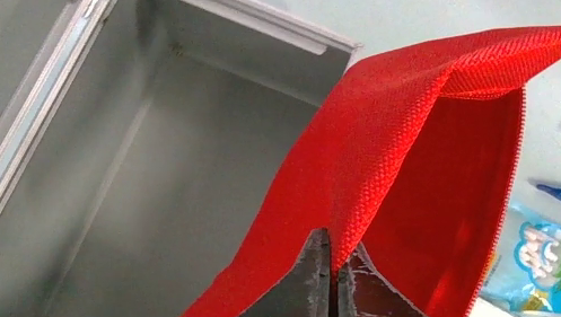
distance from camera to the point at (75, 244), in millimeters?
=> about 390mm
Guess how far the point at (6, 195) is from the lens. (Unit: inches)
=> about 12in
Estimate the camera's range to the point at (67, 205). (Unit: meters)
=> about 0.36m
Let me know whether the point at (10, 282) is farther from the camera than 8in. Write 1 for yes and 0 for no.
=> 1
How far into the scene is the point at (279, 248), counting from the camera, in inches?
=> about 6in
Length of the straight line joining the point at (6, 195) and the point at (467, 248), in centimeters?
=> about 25cm
